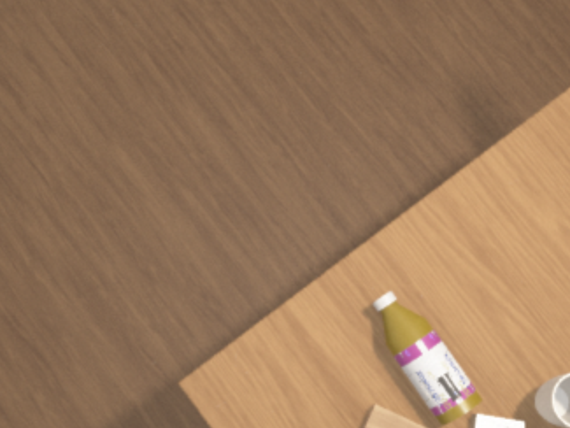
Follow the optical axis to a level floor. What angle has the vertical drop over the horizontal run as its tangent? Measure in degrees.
76
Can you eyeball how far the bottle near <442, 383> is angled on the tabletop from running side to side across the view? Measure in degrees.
56
